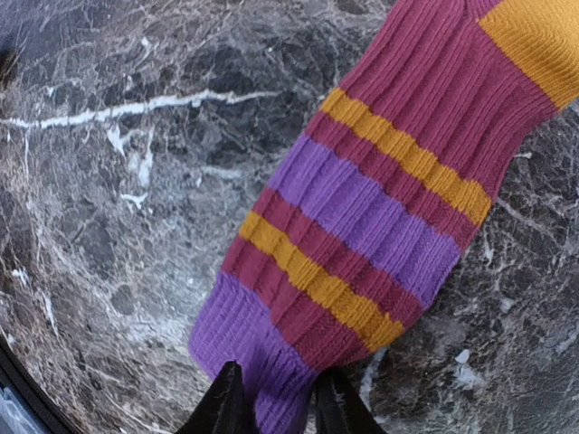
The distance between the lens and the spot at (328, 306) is 0.09 meters.
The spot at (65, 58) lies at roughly 0.16 meters from the camera.
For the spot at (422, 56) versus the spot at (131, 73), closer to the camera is the spot at (422, 56).
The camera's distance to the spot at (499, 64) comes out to 0.08 meters.
